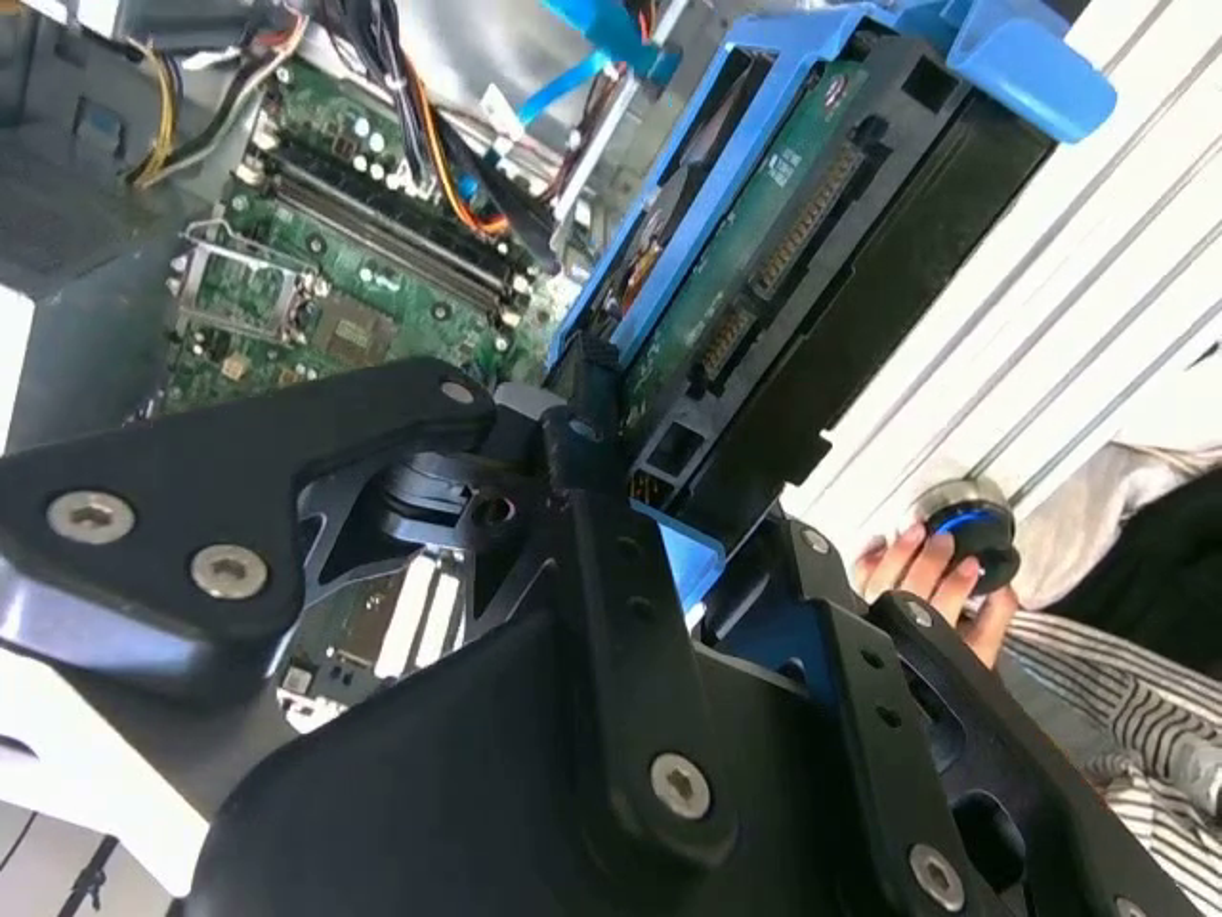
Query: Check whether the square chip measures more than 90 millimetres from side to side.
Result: No
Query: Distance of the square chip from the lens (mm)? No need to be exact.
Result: ~441 millimetres
